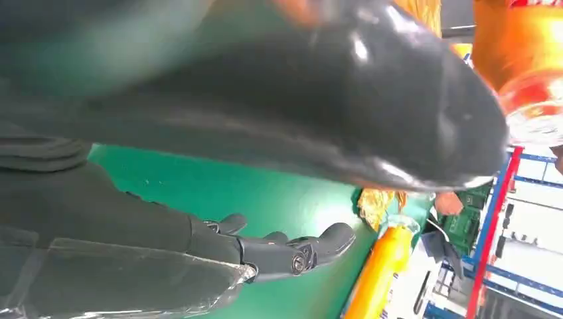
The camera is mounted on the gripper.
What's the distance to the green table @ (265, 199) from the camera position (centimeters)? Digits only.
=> 30.3
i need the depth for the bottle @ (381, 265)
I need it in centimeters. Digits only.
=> 51.1
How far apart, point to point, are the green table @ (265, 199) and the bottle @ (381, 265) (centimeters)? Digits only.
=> 32.1
